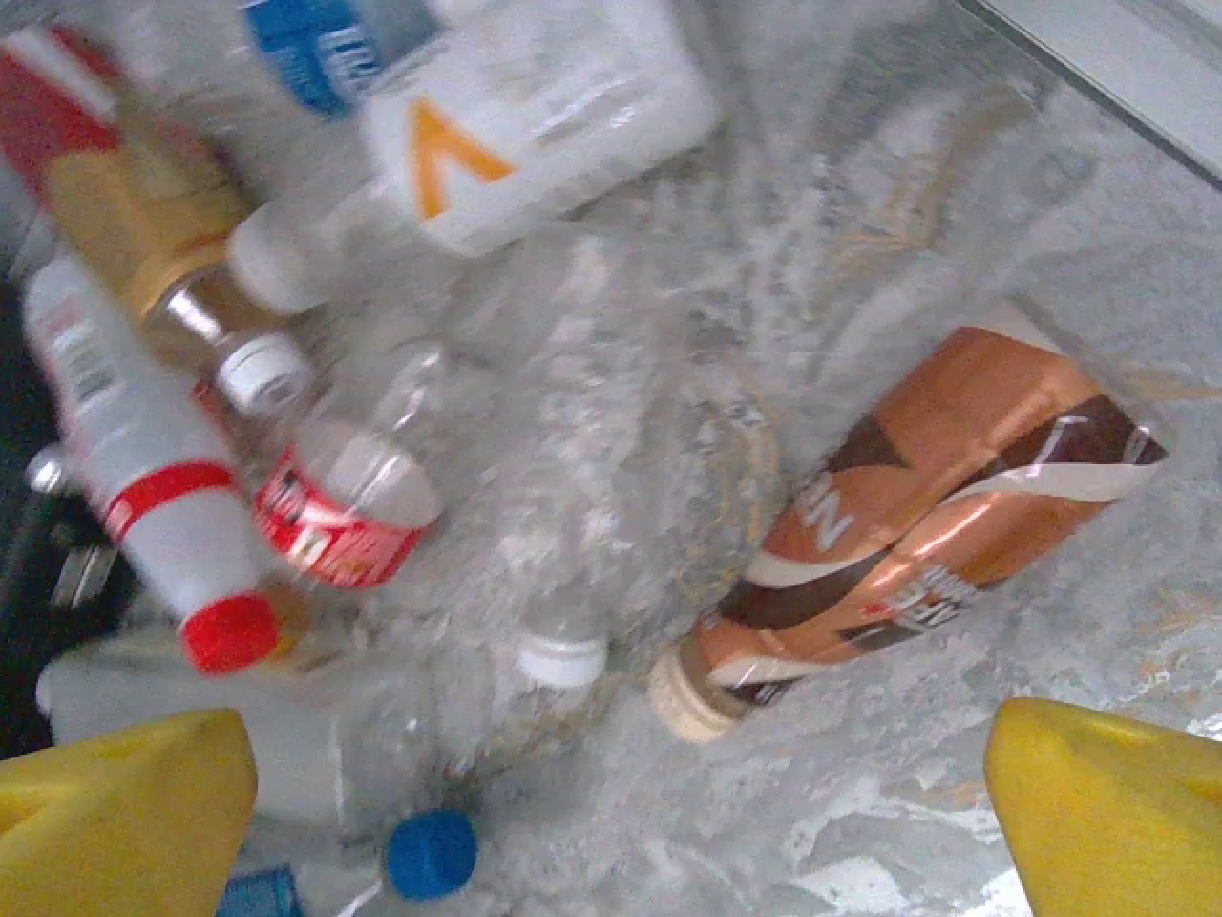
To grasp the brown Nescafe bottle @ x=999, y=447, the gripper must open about 5 cm.
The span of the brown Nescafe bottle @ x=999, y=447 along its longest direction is 16 cm.
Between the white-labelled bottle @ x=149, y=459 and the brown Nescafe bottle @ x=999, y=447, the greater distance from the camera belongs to the white-labelled bottle.
